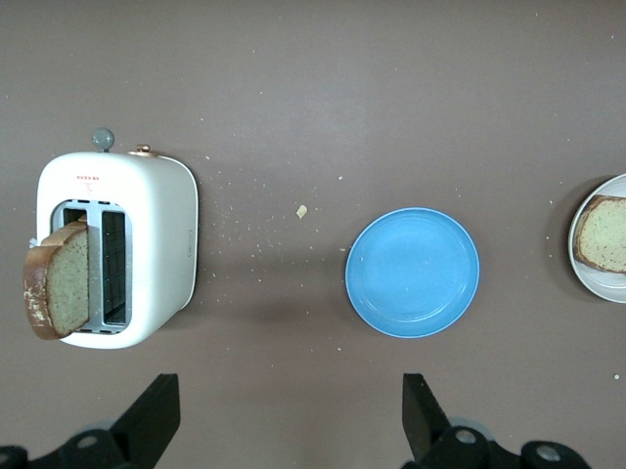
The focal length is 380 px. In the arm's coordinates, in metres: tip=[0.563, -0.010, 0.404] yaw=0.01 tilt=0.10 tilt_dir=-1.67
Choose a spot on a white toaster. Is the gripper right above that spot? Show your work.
White toaster: at (156, 234)
Spot straight below the gripper: (312, 229)
Error right in the picture ≈ -0.169 m
Error up in the picture ≈ 0.022 m
Picture right, in the arm's axes = (cos(yaw), sin(yaw)) = (cos(0.01), sin(0.01)) = (1.000, 0.010)
Picture up, in the arm's axes = (-sin(yaw), cos(yaw)) = (-0.010, 1.000)
Move = error right × picture right + error up × picture up = -0.169 × (1.000, 0.010) + 0.022 × (-0.010, 1.000) = (-0.169, 0.020) m
New position = tip + move = (0.563, -0.010) + (-0.169, 0.020) = (0.394, 0.010) m
Length of the move = √((-0.169)² + 0.020²) = 0.170 m
Lined up (within 0.02 m)? 0.170 ≥ 0.02, so no
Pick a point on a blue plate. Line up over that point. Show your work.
Blue plate: at (413, 272)
Spot straight below the gripper: (312, 229)
Error right in the picture ≈ 0.152 m
Error up in the picture ≈ -0.068 m
Picture right, in the arm's axes = (cos(yaw), sin(yaw)) = (cos(0.01), sin(0.01)) = (1.000, 0.010)
Picture up, in the arm's axes = (-sin(yaw), cos(yaw)) = (-0.010, 1.000)
Move = error right × picture right + error up × picture up = 0.152 × (1.000, 0.010) + (-0.068) × (-0.010, 1.000) = (0.153, -0.066) m
New position = tip + move = (0.563, -0.010) + (0.153, -0.066) = (0.716, -0.076) m
Length of the move = √(0.153² + (-0.066)²) = 0.167 m
Lined up before the move (within 0.02 m)? 0.167 ≥ 0.02, so no
